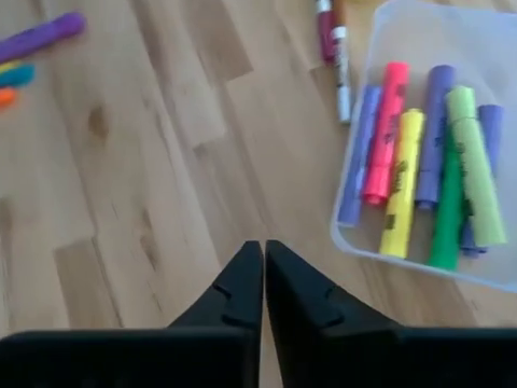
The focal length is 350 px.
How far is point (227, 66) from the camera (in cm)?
32.1
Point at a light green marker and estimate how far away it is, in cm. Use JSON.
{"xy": [480, 209], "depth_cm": 23.8}
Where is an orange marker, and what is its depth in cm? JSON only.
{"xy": [0, 97], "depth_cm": 33.2}
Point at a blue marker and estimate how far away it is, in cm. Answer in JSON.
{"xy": [16, 77], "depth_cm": 33.6}
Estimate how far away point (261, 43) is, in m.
0.324
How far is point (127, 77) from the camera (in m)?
0.330
